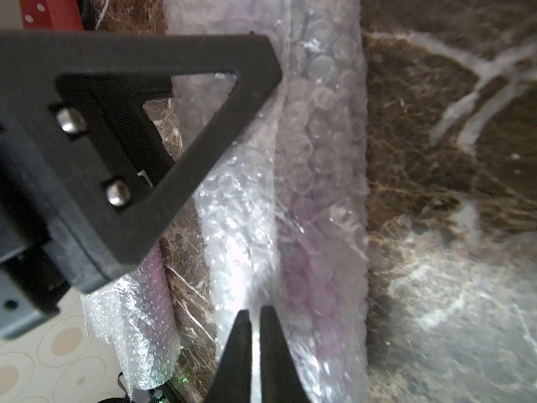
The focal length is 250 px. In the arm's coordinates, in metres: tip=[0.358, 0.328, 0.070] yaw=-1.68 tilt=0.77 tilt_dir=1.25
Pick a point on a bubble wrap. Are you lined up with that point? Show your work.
Bubble wrap: pixel (280, 200)
Where the gripper would land, going straight down: (330, 254)
Offset right in the image: about 0.002 m
Offset up in the image: about 0.045 m
Image right, in the arm's axes = (cos(yaw), sin(yaw)) = (cos(-1.68), sin(-1.68)) = (-0.109, -0.994)
Image up, in the arm's axes = (-sin(yaw), cos(yaw)) = (0.994, -0.109)
Move = offset right * image right + offset up * image up = 0.002 * (-0.109, -0.994) + 0.045 * (0.994, -0.109) = (0.045, -0.007) m
New position = tip + move = (0.358, 0.328) + (0.045, -0.007) = (0.403, 0.321) m
Distance to move = sqrt(0.045^2 + (-0.007)^2) = 0.046 m
Lined up (within 0.02 m)? 0.046 >= 0.02, so no
